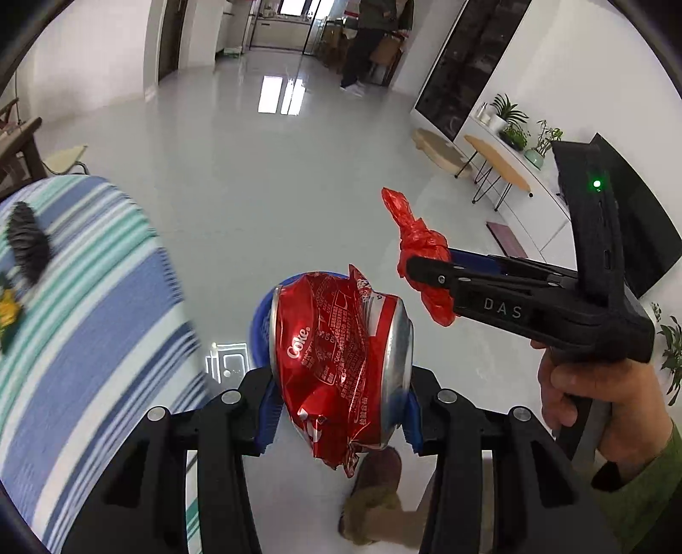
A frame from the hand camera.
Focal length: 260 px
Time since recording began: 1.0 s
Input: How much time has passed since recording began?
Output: 1.0 s has passed since recording began.
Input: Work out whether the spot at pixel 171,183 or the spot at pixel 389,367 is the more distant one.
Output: The spot at pixel 171,183.
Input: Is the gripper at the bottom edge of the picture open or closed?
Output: The gripper is open, with its jaws held apart around a red item.
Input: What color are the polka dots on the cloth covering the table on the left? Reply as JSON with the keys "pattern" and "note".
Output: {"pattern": "stripes", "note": "The cloth has no polka dots; it has blue, white and green stripes."}
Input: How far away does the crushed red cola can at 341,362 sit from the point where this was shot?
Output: 3.4 inches.
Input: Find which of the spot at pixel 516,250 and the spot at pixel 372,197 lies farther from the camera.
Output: The spot at pixel 516,250.
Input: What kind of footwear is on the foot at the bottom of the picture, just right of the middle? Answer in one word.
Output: Slipper
